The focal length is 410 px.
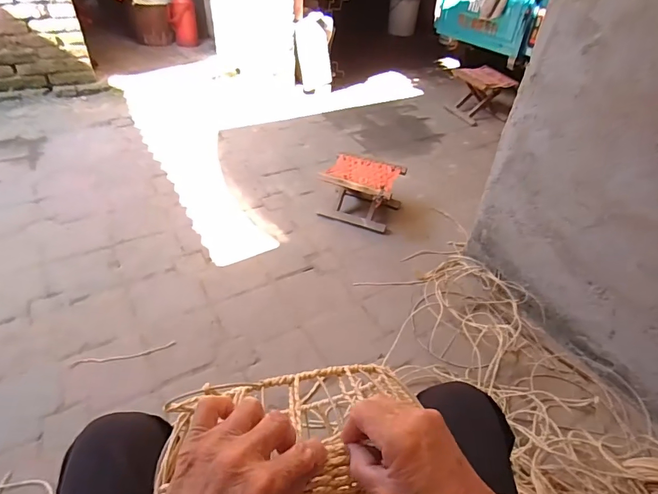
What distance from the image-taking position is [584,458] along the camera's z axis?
0.872 m

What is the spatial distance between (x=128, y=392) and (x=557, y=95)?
1.285m

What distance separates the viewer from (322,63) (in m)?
2.717

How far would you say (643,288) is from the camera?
0.985 m

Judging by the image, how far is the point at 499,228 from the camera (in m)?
1.283

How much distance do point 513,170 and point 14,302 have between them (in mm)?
1530

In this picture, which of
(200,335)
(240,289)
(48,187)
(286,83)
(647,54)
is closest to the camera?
(647,54)

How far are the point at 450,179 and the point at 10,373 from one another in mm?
1813

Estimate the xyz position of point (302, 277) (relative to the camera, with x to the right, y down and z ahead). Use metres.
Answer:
(-0.091, 0.106, 1.393)

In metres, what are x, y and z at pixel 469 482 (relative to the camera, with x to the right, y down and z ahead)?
(0.098, 0.164, 0.278)

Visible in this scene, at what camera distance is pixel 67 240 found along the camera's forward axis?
4.758 ft

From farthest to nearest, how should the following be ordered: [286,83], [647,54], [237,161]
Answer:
[286,83]
[237,161]
[647,54]

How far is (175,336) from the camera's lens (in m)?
1.160

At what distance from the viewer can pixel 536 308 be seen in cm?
127.8

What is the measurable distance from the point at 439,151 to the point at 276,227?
115.1cm

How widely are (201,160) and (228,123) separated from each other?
0.465 metres

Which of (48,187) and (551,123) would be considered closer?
(551,123)

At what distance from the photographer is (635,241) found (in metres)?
0.959

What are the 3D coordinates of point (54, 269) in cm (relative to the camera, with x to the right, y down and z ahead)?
(-89.9, 7.4, 135.9)

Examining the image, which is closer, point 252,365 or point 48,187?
point 252,365

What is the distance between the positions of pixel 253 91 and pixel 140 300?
5.952ft

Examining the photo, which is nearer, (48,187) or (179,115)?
(48,187)

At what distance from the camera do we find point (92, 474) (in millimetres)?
397
